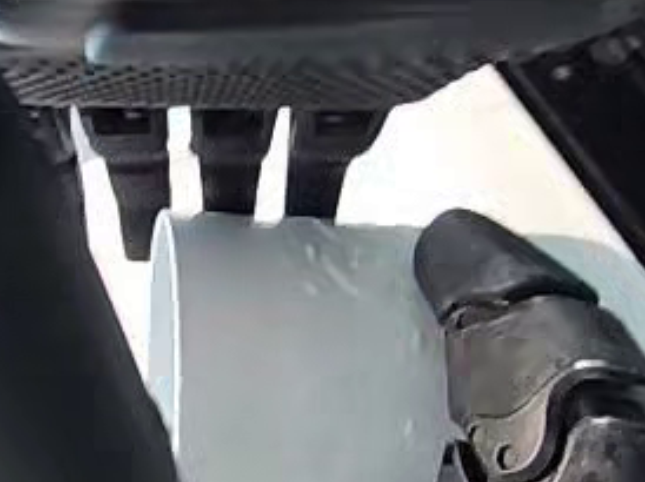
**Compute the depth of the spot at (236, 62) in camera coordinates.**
6.6 centimetres

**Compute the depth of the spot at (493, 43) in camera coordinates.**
6.7 centimetres

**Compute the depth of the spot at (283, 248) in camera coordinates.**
12.9 centimetres

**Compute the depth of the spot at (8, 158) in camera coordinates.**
5.5 centimetres

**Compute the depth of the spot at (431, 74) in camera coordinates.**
7.4 centimetres

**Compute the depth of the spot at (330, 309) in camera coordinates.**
12.3 centimetres

